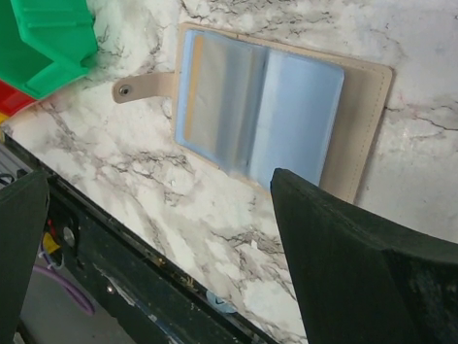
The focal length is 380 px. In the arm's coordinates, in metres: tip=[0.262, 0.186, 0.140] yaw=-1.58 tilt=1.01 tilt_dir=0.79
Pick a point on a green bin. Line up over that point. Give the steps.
Green bin: pixel (34, 21)
Where the gripper would land: (310, 127)
Offset right in the image ≈ -0.241 m
Offset up in the image ≈ 0.065 m
Image right, in the arm's axes = (cos(yaw), sin(yaw)) = (cos(-1.58), sin(-1.58)) = (-0.009, -1.000)
Image up, in the arm's axes = (-sin(yaw), cos(yaw)) = (1.000, -0.009)
Move = offset right · image right + offset up · image up = -0.241 · (-0.009, -1.000) + 0.065 · (1.000, -0.009) = (0.067, 0.240) m
Target = tip + move = (0.262, 0.186) + (0.067, 0.240) = (0.329, 0.426) m
Distance to move = √(0.067² + 0.240²) = 0.249 m
Lined up before moving (within 0.02 m)? 0.249 ≥ 0.02, so no
